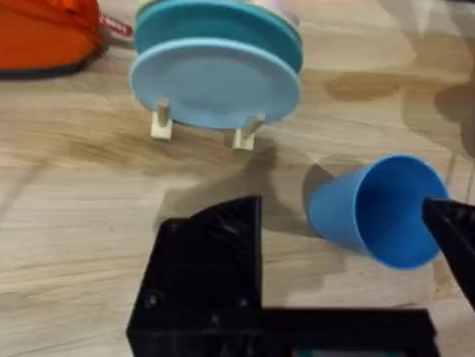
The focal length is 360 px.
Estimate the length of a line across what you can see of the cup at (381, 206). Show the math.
Actual size ~ 7.1 cm
Endpoints: (362, 253), (404, 155)
Size in pixels = sqrt((404 - 362)**2 + (253 - 155)**2) = 107 px
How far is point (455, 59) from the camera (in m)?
0.39
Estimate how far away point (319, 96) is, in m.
0.34
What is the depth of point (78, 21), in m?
0.23
